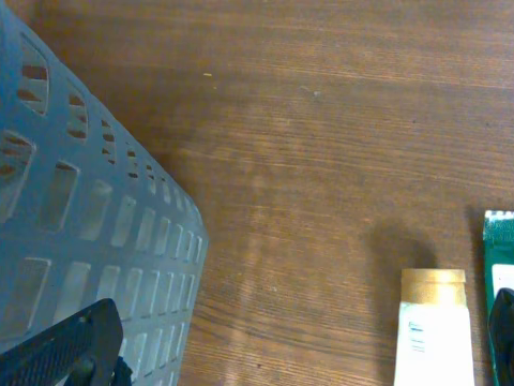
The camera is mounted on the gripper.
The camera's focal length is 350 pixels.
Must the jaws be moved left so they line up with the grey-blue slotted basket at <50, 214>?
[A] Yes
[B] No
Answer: A
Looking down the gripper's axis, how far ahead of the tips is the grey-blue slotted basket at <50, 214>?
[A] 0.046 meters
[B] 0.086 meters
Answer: A
